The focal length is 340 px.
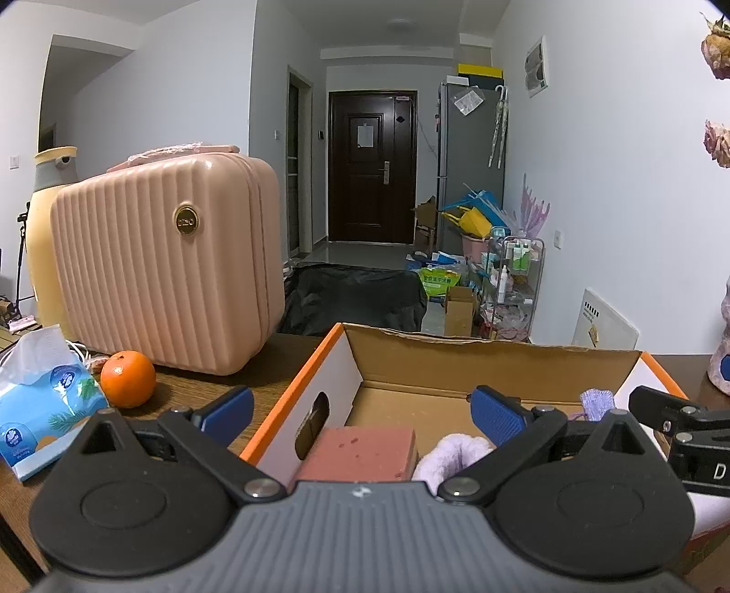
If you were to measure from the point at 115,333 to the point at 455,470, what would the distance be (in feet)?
1.306

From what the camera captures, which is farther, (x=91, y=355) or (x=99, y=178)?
(x=91, y=355)

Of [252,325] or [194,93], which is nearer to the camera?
[252,325]

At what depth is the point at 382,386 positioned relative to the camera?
0.346m

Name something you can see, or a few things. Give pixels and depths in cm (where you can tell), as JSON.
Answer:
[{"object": "cardboard box", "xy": [493, 361], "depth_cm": 31.2}, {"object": "wooden table", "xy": [219, 383]}, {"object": "ribbed pink case", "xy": [169, 269], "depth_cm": 29.7}, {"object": "blue tissue pack", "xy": [41, 411]}]

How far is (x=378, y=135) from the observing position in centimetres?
417.1

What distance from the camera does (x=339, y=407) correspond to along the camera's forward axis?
0.290m

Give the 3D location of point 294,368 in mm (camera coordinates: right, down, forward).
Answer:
(-79, 74, 385)

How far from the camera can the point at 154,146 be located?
2.343 m

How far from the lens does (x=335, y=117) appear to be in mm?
4147

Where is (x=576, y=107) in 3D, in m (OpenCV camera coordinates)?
(0.986, -0.911, 1.151)

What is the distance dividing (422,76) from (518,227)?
2961mm

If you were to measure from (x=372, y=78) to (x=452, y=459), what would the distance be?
4.803m

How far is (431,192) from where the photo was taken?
4361mm

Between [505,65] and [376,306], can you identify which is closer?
[376,306]

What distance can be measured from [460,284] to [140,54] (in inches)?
142.12

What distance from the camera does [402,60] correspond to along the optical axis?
365.0 cm

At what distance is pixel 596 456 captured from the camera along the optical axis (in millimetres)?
60
